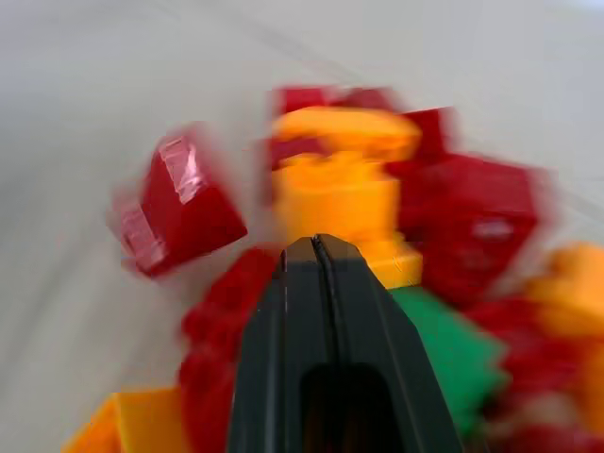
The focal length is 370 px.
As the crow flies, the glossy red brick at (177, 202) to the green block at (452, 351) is 94mm.
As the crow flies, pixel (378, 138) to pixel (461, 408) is 104mm.
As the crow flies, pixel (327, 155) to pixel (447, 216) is 51mm.
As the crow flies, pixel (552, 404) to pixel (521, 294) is 38mm.
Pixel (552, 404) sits 104mm from the camera.
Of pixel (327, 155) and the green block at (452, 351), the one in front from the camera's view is the green block at (452, 351).
